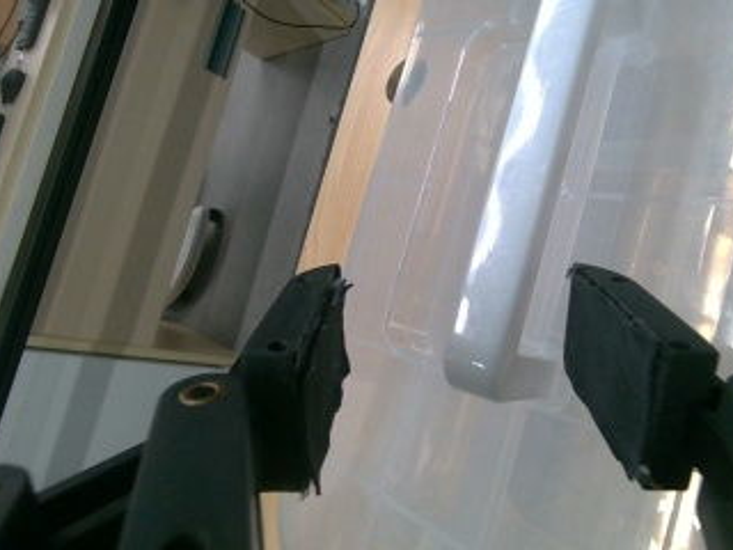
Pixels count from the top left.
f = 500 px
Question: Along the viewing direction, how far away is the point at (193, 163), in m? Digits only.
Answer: 1.425

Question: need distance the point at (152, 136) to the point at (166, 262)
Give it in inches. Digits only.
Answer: 13.2

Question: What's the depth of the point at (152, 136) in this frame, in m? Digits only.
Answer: 1.348

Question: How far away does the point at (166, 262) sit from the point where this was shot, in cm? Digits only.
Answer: 140.9

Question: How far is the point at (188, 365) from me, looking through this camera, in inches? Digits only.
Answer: 57.5

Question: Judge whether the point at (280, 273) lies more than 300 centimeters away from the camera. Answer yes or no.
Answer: No

